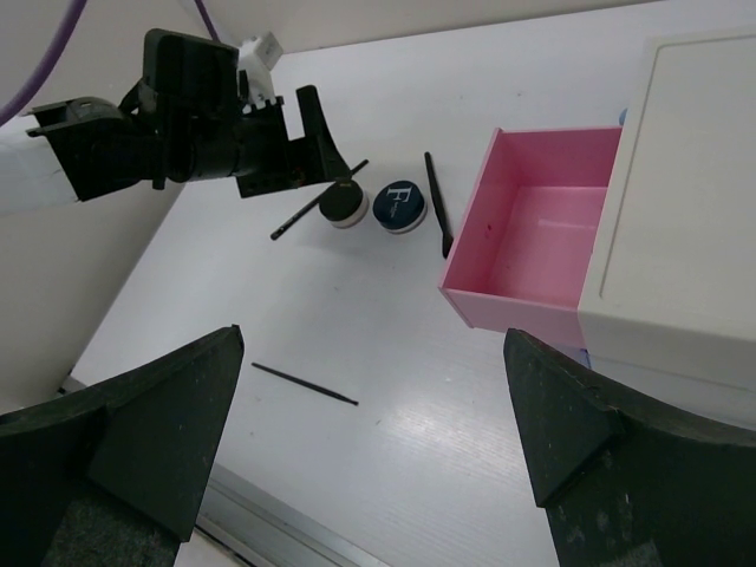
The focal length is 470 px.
**Question:** How far do I shift left or right to line up with the pink drawer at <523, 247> (millimetres)?
**Answer:** right by 119mm

**Question:** Must the end effector translate rightward to align with the thin black stick at <281, 375>? Write 1 for yes and 0 for no.
**Answer:** 0

**Question:** How far ahead along the tool axis is the pink drawer from the TCP (millimetres)?
**Answer:** 192mm

**Question:** Give the along-axis distance from the fingertip plane to the thin black stick at <281, 375>. (Unit: millimetres)
**Answer:** 185mm

